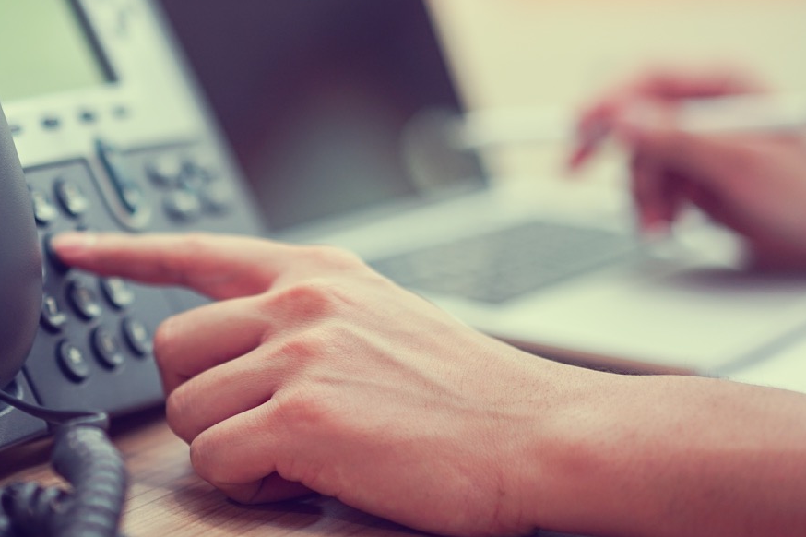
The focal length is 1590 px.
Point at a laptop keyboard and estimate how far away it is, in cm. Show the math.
Location: (508, 259)
Edges: (381, 273), (635, 243)
Size in the image = sqrt((635 - 381)**2 + (273 - 243)**2) = 256 px
Real size ~ 11.2 cm
Distance from the camera = focal length * real size / size in the image = 1590 * 11.2 / 256 = 69.6 cm
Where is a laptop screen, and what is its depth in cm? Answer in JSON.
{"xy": [299, 21], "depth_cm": 76.2}
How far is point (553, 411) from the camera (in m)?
0.44
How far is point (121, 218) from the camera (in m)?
0.53
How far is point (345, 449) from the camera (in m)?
0.43
